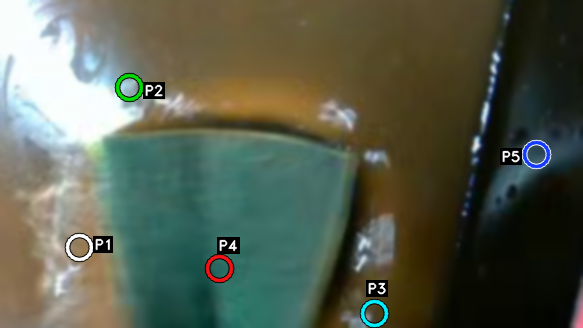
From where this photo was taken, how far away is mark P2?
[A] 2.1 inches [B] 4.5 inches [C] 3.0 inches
B
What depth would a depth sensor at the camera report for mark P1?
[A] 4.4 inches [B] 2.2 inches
A
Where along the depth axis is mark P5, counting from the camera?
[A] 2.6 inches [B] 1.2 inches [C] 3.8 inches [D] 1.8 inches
C
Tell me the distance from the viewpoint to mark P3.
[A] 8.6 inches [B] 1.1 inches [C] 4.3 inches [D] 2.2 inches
C
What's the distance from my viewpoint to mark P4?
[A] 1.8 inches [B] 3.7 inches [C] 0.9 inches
B
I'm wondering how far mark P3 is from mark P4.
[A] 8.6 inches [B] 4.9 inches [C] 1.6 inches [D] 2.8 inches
C
